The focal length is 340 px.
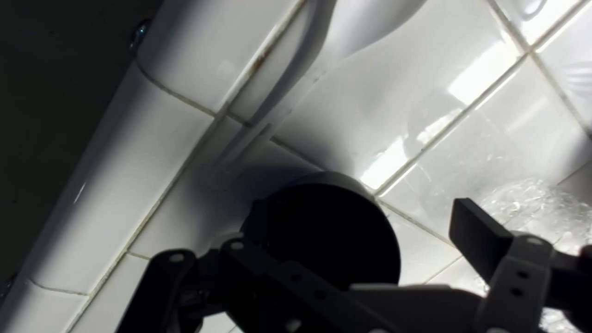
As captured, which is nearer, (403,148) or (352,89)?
(352,89)

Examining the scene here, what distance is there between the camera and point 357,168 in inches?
7.68

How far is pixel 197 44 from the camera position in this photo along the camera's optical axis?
0.140 m

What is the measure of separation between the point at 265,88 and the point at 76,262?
0.509 ft

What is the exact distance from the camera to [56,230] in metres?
0.188

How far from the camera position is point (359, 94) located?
0.166 m

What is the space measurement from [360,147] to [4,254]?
70.28 inches

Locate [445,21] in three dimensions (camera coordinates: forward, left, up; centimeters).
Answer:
(15.2, -6.6, 6.6)

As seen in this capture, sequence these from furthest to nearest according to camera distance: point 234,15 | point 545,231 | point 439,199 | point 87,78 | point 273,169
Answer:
point 87,78
point 545,231
point 439,199
point 273,169
point 234,15

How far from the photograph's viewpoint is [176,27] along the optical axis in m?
0.137

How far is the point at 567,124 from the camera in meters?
0.203

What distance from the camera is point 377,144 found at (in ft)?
0.613

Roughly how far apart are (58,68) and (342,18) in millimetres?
1179

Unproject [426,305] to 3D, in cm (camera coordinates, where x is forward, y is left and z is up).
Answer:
(8.9, -3.3, -3.6)

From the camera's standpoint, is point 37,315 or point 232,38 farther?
point 37,315

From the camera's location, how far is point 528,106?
0.621 feet

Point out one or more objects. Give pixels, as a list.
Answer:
- dark round pot [324,231]

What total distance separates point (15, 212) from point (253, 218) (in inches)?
61.92
